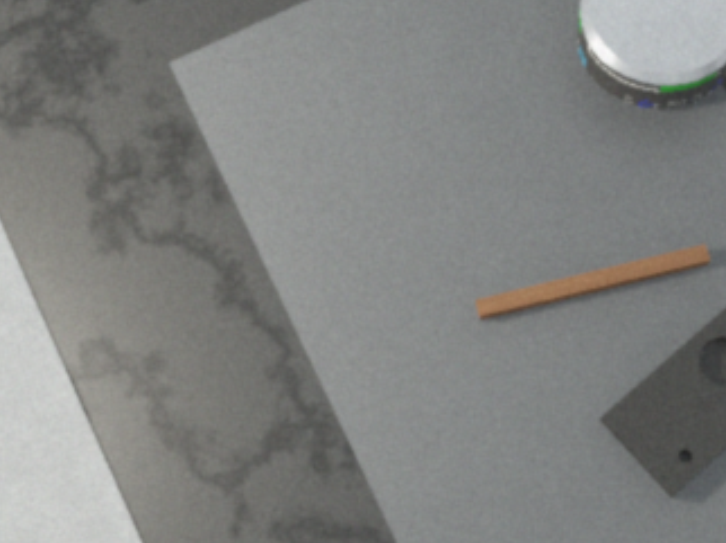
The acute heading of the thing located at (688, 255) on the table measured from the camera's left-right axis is 12°.
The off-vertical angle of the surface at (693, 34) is 90°.
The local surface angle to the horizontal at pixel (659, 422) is 0°.
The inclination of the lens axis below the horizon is 70°.
